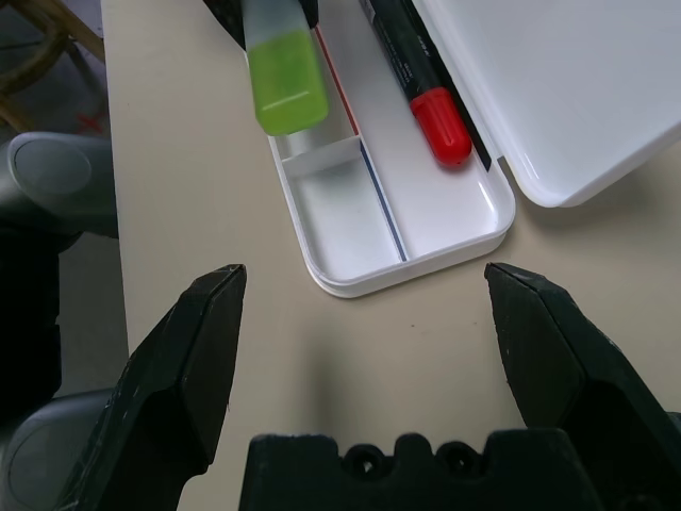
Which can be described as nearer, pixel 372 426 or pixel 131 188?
pixel 372 426

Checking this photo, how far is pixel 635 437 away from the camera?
6.9 centimetres

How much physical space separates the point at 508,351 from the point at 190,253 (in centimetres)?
13.4

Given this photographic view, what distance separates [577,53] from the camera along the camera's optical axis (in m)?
0.140

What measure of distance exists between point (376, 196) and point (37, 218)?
0.310 metres

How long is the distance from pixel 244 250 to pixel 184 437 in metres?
0.109

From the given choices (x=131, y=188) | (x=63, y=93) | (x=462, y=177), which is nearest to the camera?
(x=462, y=177)

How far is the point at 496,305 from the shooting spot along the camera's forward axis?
11.6 centimetres

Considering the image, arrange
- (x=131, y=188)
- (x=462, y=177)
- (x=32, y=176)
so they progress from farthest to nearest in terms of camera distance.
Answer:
(x=32, y=176) → (x=131, y=188) → (x=462, y=177)

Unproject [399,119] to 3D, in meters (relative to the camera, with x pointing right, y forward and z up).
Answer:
(0.030, 0.191, 0.062)

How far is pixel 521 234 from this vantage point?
0.172 meters

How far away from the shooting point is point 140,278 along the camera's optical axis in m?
0.183

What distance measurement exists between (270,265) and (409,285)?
5.8 cm

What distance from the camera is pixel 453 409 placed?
0.152 meters

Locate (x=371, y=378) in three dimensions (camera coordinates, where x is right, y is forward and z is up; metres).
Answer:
(0.014, 0.159, -0.046)

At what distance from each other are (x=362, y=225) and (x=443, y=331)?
0.176 ft

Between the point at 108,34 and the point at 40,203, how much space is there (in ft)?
0.570

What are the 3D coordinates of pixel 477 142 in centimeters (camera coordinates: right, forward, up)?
(6.0, 17.6, 4.8)

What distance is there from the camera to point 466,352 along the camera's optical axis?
0.520 ft

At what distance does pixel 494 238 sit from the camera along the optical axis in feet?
0.531

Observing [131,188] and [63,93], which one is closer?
[131,188]

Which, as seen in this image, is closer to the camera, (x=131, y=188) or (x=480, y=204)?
(x=480, y=204)

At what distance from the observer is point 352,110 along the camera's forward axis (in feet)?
0.645
